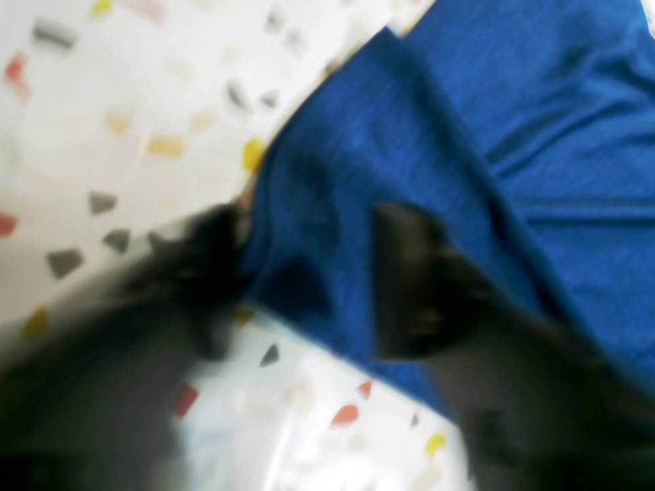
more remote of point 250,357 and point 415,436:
point 415,436
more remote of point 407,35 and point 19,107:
point 407,35
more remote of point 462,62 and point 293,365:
point 462,62
